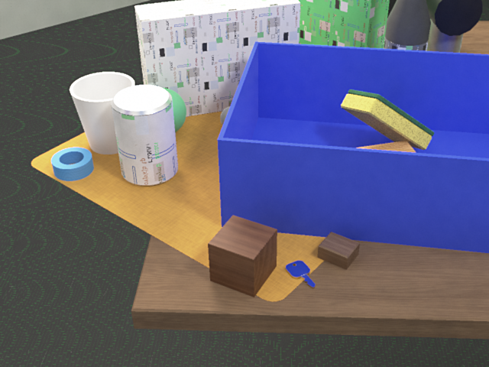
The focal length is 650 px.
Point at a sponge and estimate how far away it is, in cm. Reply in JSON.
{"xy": [386, 118], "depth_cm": 80.2}
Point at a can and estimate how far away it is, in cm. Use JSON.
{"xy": [145, 134], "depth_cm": 78.0}
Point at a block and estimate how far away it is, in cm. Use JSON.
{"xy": [243, 255], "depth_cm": 64.1}
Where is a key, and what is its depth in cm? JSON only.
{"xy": [299, 272], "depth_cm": 69.1}
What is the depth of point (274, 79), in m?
0.921
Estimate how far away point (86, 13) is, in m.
3.652
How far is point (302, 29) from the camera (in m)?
1.087
